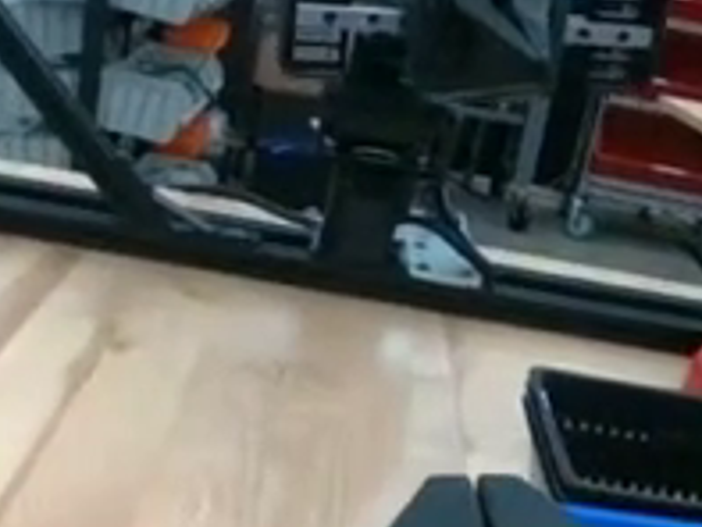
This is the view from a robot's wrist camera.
What's the camera's distance to the spot at (582, 389)? Round it. -> About 0.49 m from the camera.
Which is further off, the spot at (97, 258) or the spot at (529, 397)? -> the spot at (97, 258)
How far does the camera sit from the spot at (194, 16)? Round it. -> That's 2.51 m.
How far does the camera sit from the spot at (162, 122)? Round it. -> The spot at (162, 122) sits about 2.73 m away.
depth check: the spot at (51, 322) vs the spot at (5, 446), which is farther -> The spot at (51, 322) sits farther back.
